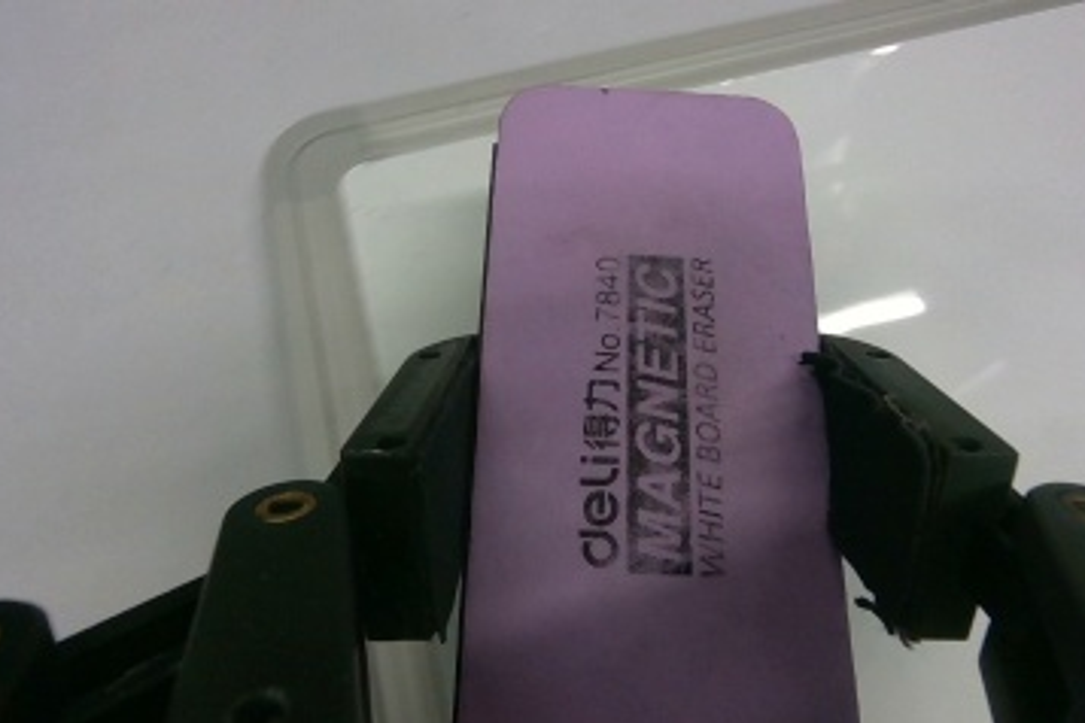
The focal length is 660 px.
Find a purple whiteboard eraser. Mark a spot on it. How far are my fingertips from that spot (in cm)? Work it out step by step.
Where the fingertips would meet: at (639, 408), depth: about 11.4 cm
Purple whiteboard eraser: at (657, 609), depth: about 7.7 cm
Forward = object depth - fingertip depth = 7.7 - 11.4 = -3.7 cm
Right of the fingertips: about -0.1 cm
Down from the fingertips: about 2.1 cm
Straight-line distance = sqrt(forward^2 + right^2 + down^2) = sqrt((-3.7)^2 + (-0.1)^2 + 2.1^2) = 4.3 cm
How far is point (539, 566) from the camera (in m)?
0.077
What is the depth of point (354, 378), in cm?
13.5
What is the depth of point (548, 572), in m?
0.077
